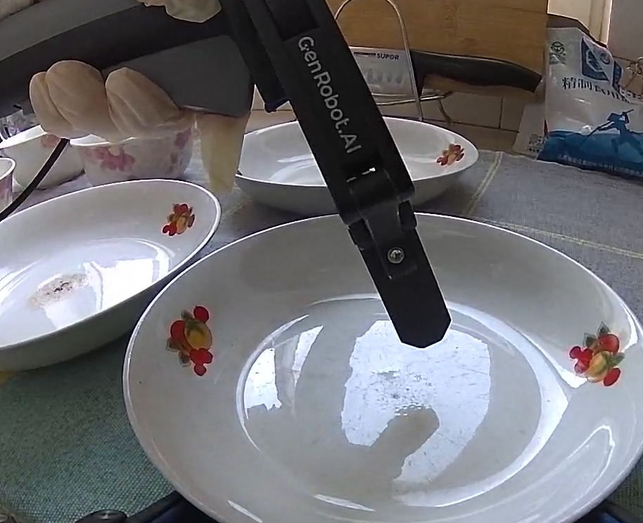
1. Find the distance between the spot at x=311, y=412 and the camera.
around 17.1 centimeters
2. If I'm looking through this camera, how far away is the spot at x=292, y=83?
around 12.8 centimeters
3. What is the distance between the camera and the spot at x=633, y=510?
around 12.7 centimeters
4. Which has the lower depth value, the spot at x=346, y=17 or the spot at x=269, y=368?
the spot at x=269, y=368
5. Tell me the distance from the viewpoint to the spot at x=325, y=129.
around 12.9 centimeters
6. what is distance of the spot at x=316, y=100 to the camera
around 12.8 centimeters
7. Could you tell me how far apart the spot at x=316, y=100 and the spot at x=292, y=83 really are?
around 0.8 centimeters
